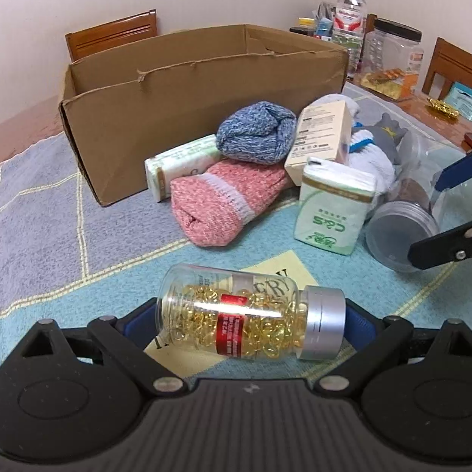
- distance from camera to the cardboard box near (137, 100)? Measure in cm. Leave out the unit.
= 17.9
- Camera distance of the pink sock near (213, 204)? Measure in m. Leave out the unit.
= 0.186
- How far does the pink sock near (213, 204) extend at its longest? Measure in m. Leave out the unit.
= 0.090
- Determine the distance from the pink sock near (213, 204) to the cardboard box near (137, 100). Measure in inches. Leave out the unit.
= 3.9
